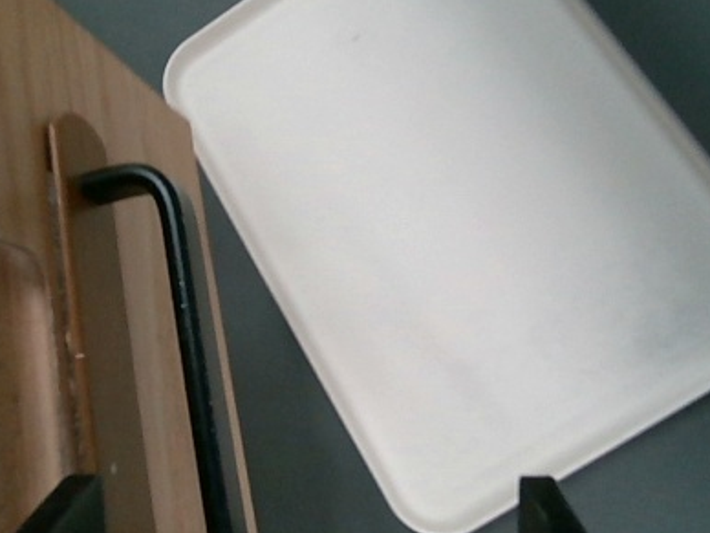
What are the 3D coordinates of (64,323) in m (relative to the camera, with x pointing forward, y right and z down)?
(0.196, -0.081, 0.016)

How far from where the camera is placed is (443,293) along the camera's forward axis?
459 millimetres

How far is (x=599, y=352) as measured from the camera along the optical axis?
17.09 inches

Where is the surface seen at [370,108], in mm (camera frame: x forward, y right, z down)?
(486, 11, -109)

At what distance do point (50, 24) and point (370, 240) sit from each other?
0.274m

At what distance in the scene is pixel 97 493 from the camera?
142 mm

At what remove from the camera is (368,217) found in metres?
0.476

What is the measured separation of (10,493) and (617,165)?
1.277ft

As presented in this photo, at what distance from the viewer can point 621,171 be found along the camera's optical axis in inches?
17.53

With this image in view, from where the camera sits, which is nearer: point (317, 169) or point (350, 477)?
point (350, 477)

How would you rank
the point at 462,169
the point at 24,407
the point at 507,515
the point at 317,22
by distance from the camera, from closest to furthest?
the point at 24,407
the point at 507,515
the point at 462,169
the point at 317,22

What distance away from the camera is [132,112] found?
0.271 m

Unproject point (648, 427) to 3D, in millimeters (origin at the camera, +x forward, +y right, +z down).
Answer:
(423, 175, 96)

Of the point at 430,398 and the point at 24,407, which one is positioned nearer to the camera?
the point at 24,407

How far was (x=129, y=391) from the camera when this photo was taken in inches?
8.32

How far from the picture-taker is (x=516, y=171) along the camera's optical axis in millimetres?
459

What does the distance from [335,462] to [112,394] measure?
0.279 m

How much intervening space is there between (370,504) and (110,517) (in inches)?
11.33

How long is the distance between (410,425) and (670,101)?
0.264 metres

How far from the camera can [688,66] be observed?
44.5cm

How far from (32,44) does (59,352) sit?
100mm

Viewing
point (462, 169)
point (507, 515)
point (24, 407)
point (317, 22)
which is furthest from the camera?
point (317, 22)

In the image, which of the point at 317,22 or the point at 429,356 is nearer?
the point at 429,356
